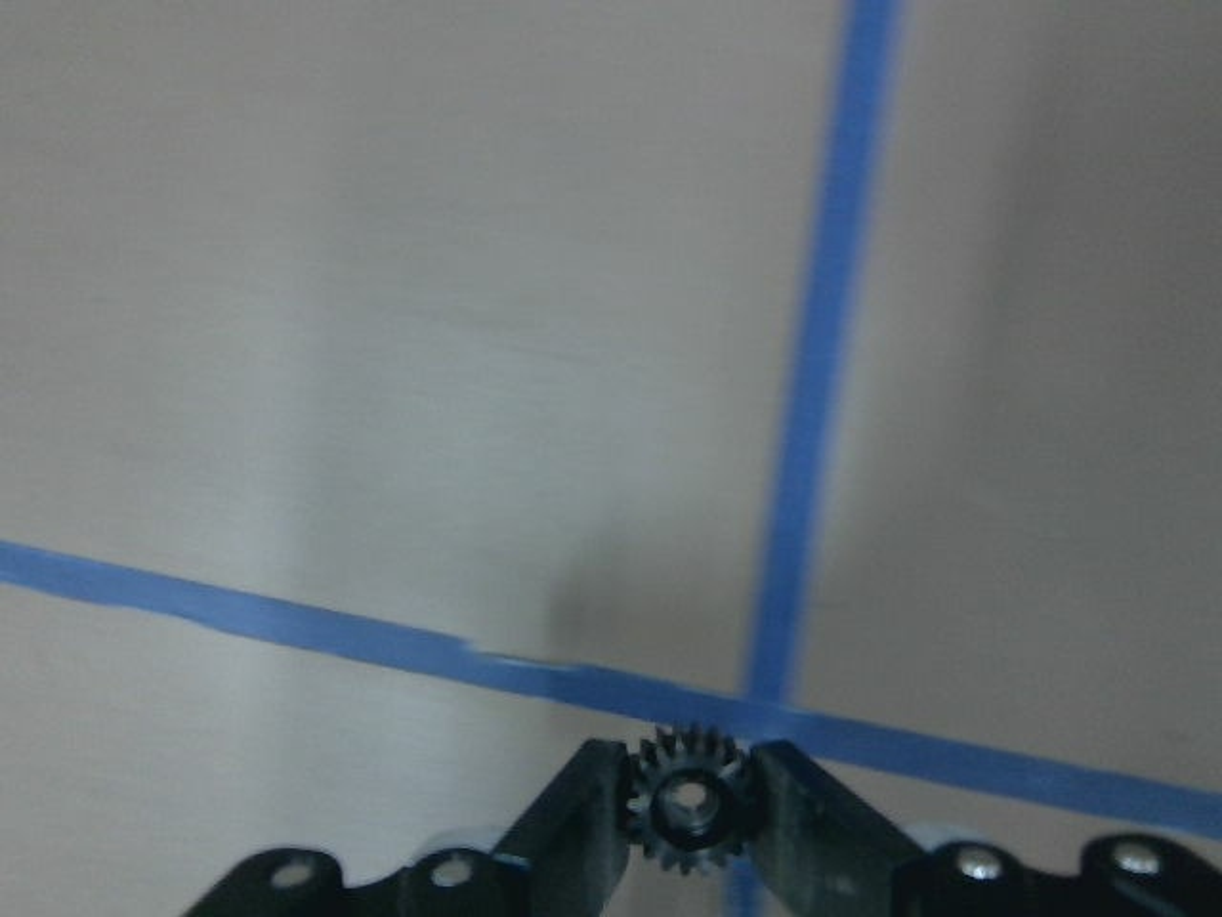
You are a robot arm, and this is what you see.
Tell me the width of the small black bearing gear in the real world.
~0.019 m.

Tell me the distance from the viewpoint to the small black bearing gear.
~0.137 m.

